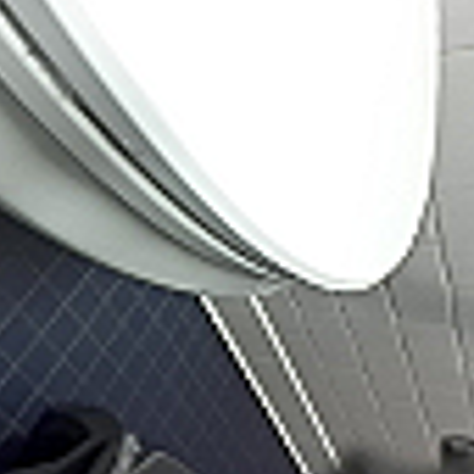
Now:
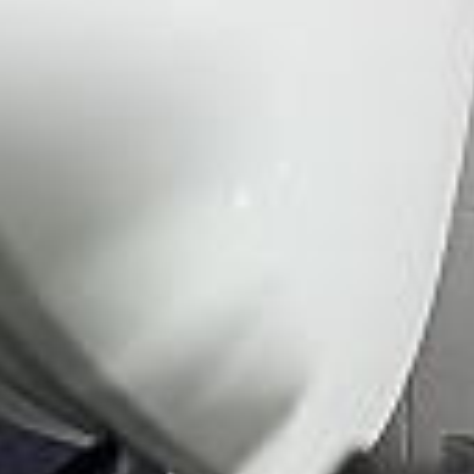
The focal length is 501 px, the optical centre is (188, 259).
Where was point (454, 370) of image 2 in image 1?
out of view
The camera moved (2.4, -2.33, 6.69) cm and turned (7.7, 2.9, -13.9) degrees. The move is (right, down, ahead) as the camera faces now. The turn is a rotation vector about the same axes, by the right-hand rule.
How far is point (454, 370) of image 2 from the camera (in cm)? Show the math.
Same point in image 1: out of view, so can't triangulate
Depth by eye ~ 46.6 cm
